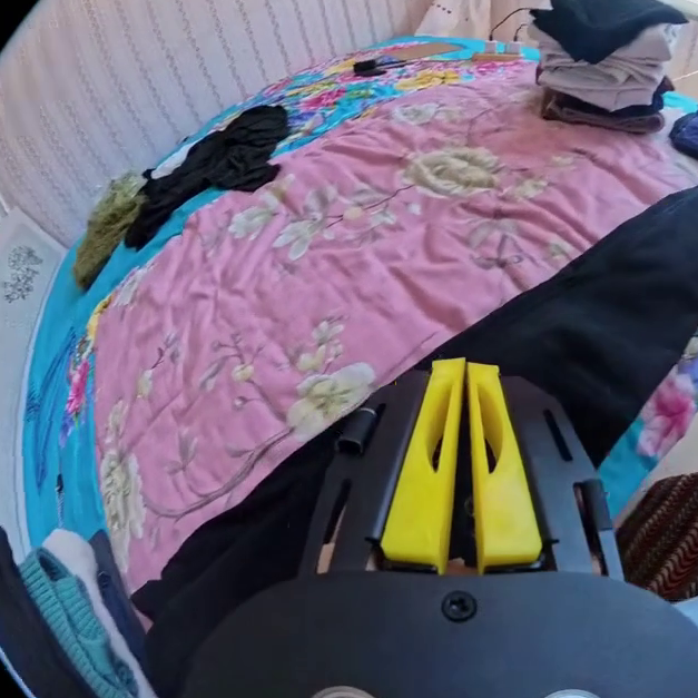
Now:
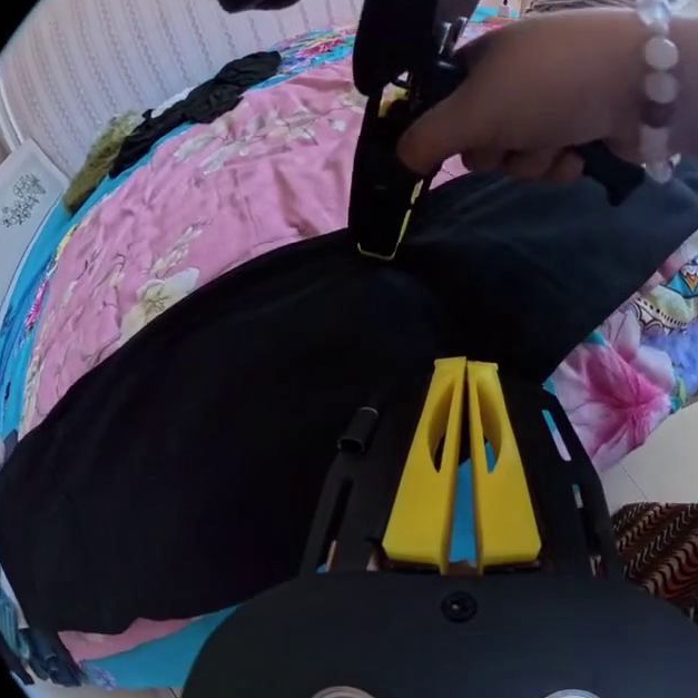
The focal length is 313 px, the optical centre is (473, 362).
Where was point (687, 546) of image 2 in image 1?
out of view
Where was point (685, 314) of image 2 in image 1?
[697, 347]
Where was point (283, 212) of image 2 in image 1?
[425, 308]
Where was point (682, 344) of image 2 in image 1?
[697, 365]
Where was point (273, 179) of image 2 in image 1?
[390, 273]
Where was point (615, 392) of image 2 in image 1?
[667, 407]
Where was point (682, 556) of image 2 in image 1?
out of view
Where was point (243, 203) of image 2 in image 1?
[375, 298]
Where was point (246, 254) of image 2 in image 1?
[414, 348]
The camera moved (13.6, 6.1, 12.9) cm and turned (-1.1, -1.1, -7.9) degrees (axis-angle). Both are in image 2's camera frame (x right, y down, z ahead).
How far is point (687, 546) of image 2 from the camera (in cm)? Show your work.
Match in image 1: out of view, so can't triangulate
Estimated depth ≈ 33.8 cm
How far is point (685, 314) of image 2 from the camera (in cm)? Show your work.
Match in image 1: (697, 347)
Lens distortion: too large to triangulate
Estimated depth ≈ 24.5 cm
